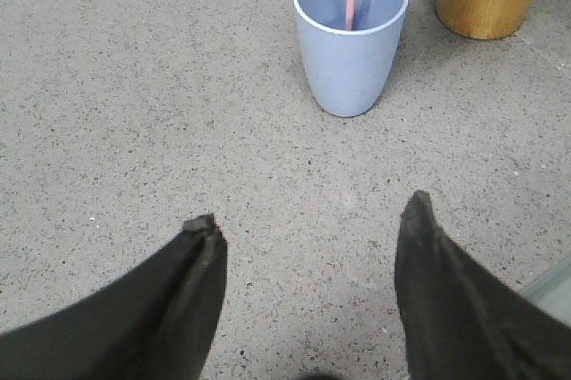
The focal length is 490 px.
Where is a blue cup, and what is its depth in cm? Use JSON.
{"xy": [346, 63], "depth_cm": 33.5}
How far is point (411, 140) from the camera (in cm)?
39.1
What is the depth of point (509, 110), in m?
0.406
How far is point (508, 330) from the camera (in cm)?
7.3
